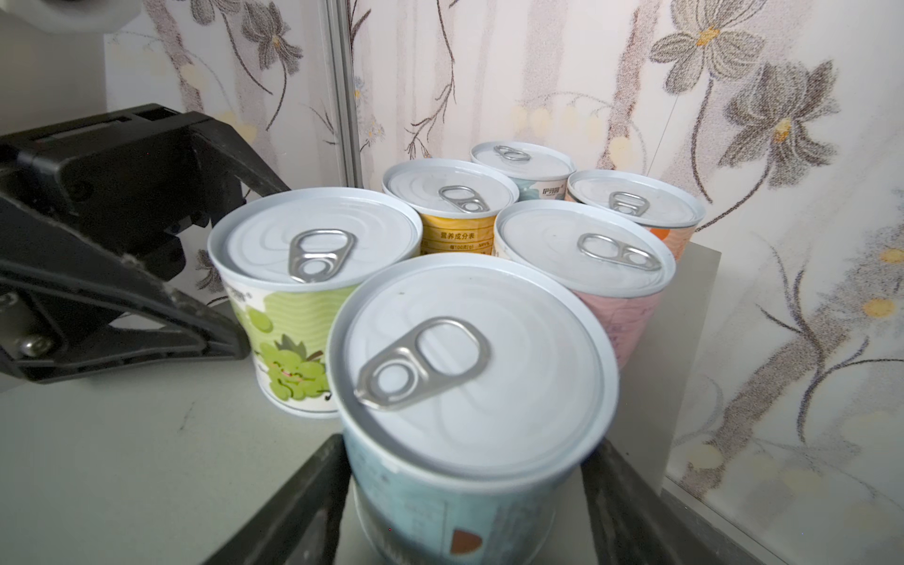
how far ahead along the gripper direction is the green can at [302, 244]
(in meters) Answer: About 0.050 m.
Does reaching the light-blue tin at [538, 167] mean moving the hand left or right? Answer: Right.
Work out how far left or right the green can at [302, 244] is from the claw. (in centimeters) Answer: 5.9 cm to the left.
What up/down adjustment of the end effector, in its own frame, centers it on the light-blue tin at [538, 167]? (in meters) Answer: 0.049 m up.
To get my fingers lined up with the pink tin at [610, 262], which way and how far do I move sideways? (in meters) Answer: 0.061 m to the right.
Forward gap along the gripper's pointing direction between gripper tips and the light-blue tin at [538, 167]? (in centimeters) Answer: About 16.2 cm.
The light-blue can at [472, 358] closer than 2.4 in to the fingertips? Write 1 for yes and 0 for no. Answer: 1
